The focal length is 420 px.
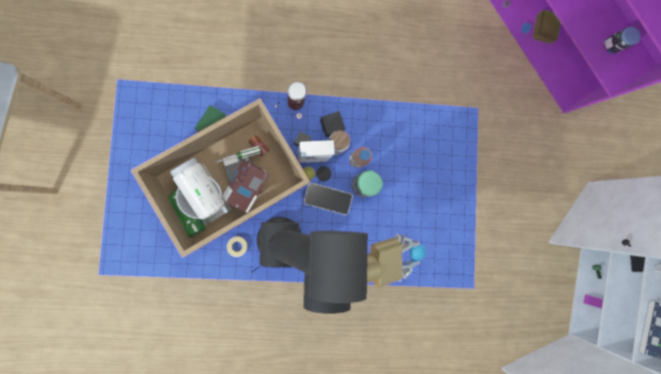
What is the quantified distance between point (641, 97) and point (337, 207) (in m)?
1.821

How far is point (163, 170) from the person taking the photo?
119.6cm

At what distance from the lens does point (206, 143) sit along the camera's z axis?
119.4 centimetres

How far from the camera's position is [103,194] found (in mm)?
1783

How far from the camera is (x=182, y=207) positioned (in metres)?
1.133

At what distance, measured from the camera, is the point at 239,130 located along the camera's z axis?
1258 millimetres

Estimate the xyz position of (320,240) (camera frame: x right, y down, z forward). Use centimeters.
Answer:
(-1.8, 9.1, 70.8)

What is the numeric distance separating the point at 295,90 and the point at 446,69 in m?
1.107

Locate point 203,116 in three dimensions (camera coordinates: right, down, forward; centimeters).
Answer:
(-37.8, -20.8, 122.1)

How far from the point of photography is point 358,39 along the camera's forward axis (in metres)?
1.949

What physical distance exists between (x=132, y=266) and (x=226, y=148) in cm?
43.6

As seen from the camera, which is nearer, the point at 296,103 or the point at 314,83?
the point at 296,103

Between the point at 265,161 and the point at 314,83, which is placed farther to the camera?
the point at 314,83

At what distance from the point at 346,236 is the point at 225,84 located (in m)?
1.384

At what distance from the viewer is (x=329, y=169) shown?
1.276 meters

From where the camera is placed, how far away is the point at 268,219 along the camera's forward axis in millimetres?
1250

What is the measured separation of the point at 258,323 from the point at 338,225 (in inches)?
31.75

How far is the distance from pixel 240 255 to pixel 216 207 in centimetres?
21.1

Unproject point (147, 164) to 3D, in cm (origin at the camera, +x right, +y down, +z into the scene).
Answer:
(-47.0, -5.9, 106.2)

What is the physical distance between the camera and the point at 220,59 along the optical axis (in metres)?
1.868
